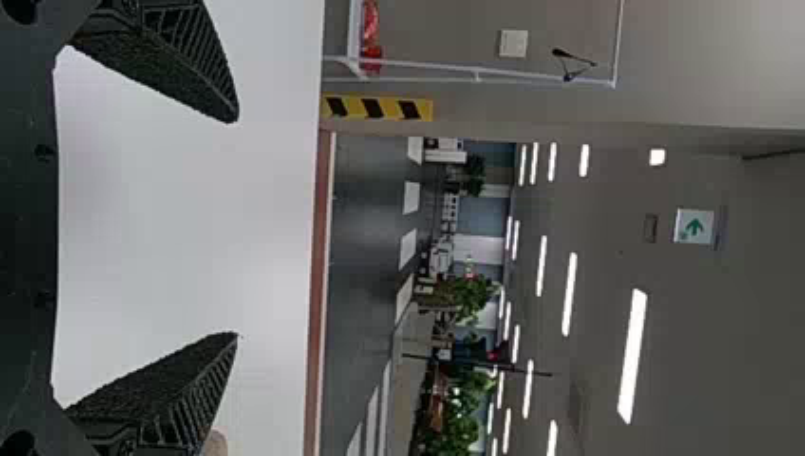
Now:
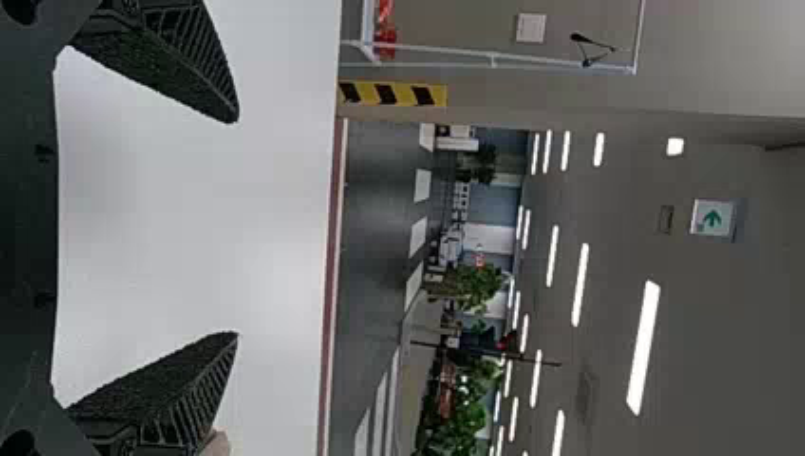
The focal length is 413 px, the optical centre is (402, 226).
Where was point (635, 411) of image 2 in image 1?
[625, 418]
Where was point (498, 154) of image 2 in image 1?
[486, 166]
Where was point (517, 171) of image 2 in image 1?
[505, 183]
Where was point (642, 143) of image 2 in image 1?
[626, 154]
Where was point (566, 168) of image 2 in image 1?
[553, 179]
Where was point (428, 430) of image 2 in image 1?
[420, 445]
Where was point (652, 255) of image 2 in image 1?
[639, 264]
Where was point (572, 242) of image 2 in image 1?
[560, 252]
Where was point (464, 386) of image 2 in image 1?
[456, 399]
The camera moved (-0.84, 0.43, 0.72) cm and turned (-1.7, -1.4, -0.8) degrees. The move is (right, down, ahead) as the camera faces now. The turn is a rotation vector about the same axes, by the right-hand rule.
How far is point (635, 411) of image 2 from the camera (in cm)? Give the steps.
Same point in image 1: (625, 418)
Lens distortion: small
With the camera's turn undone = (625, 418) rotated by (1.7, 1.4, 0.8) degrees = (632, 409)
Parallax in x = 632 - 635 = -3 px, too small to triangulate
Depth by eye ≈ 378.4 cm
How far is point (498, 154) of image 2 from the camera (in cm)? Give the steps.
Same point in image 1: (486, 166)
Lens distortion: small
With the camera's turn undone = (486, 166) rotated by (1.7, 1.4, 0.8) degrees = (498, 154)
Parallax in x = 498 - 498 = 0 px, too small to triangulate
Depth by eye ≈ 1225.9 cm
